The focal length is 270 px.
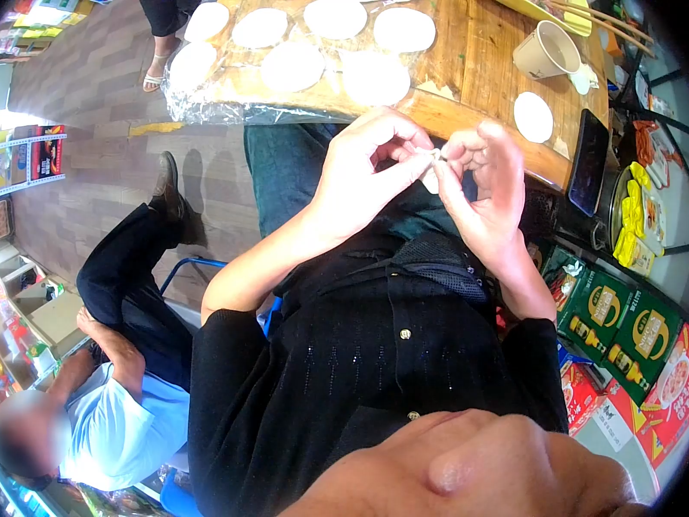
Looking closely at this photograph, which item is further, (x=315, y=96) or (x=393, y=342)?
(x=315, y=96)

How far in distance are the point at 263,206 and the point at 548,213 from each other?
0.941m

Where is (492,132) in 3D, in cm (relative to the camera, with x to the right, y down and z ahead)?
(9.5, -8.0, 13.6)

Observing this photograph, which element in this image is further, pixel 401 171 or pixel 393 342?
pixel 393 342

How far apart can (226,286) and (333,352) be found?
0.503 feet

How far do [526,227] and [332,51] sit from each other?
2.850 feet

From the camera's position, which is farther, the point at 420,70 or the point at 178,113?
the point at 178,113

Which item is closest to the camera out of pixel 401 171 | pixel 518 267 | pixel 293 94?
pixel 401 171

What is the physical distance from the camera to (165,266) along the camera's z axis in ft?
3.496

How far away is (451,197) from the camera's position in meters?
0.194

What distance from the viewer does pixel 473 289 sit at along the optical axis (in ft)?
1.092

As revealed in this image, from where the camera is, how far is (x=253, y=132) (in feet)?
1.169

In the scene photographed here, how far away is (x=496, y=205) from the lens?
6.77 inches

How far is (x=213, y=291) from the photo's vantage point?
313 mm

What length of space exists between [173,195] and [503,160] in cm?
101.4

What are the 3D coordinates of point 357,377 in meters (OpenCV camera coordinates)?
(0.013, 0.108, 0.226)

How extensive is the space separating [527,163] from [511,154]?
8.05 inches

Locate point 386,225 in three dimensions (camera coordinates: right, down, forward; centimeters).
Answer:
(6.9, -5.4, 42.3)

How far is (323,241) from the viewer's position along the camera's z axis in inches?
9.14

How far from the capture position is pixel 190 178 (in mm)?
956

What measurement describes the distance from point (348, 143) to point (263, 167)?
0.769ft

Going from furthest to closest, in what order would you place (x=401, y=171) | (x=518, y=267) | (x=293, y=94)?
(x=293, y=94) > (x=518, y=267) > (x=401, y=171)

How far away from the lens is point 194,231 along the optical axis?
3.215 ft
